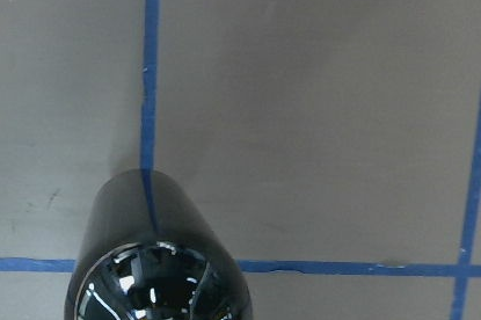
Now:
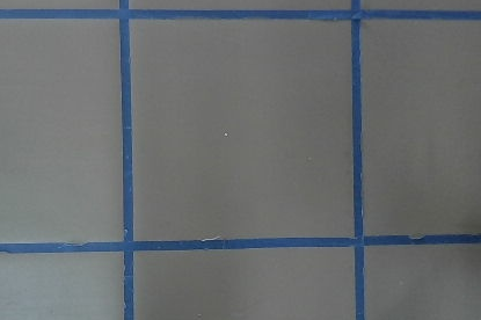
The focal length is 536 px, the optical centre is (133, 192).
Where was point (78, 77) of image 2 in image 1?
[426, 32]
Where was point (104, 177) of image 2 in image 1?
[444, 178]
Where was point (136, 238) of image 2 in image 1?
[474, 261]
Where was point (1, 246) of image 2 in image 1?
[294, 264]
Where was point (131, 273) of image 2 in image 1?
[461, 304]
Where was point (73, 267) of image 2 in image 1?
[386, 294]
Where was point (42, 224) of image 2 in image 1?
[351, 237]
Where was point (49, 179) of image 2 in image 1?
[367, 177]
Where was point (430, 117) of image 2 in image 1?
out of view
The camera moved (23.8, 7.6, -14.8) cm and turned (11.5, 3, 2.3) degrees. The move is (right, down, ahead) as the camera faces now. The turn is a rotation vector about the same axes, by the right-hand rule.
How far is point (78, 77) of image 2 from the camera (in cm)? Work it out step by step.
Same point in image 1: (426, 32)
Lens distortion: small
Corrected for the turn = (426, 32) rotated by (-11.5, -3, -2.3) degrees = (376, 136)
Parallax in x = 376 - 78 = 298 px
Pixels from centre = 376 - 133 = 243 px
Depth = (focal length * move right - pixels from centre * move ahead) / parallax = (536 * 23.8 - 243 * (-14.8)) / 298 = (12756.8 - (-3596.4)) / 298 = 16353.2 / 298 = 54.9 cm
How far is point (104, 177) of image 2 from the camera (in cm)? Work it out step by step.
Same point in image 1: (444, 178)
Lens distortion: small
Corrected for the turn = (444, 178) rotated by (-11.5, -3, -2.3) degrees = (412, 274)
Parallax in x = 412 - 104 = 308 px
Pixels from centre = 412 - 133 = 279 px
Depth = (focal length * move right - pixels from centre * move ahead) / parallax = (536 * 23.8 - 279 * (-14.8)) / 308 = (12756.8 - (-4129.2)) / 308 = 16886 / 308 = 54.8 cm
